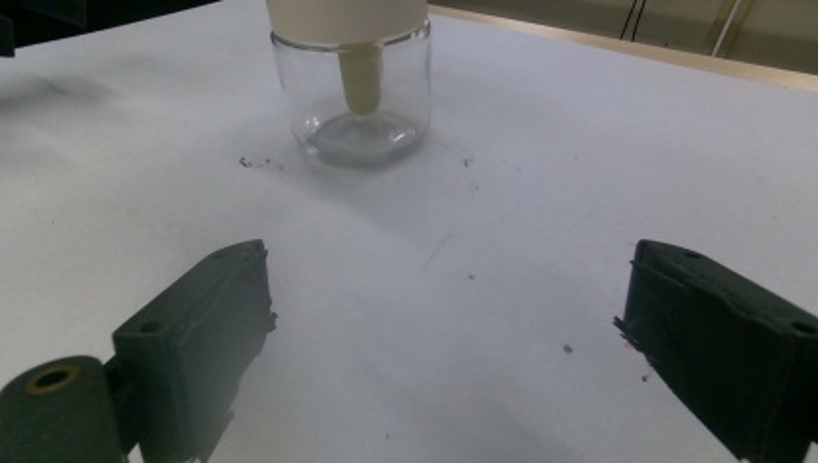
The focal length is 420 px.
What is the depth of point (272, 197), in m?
0.221
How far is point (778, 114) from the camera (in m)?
0.267
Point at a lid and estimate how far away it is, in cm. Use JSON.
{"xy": [311, 22], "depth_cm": 18.9}
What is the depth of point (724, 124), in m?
0.262
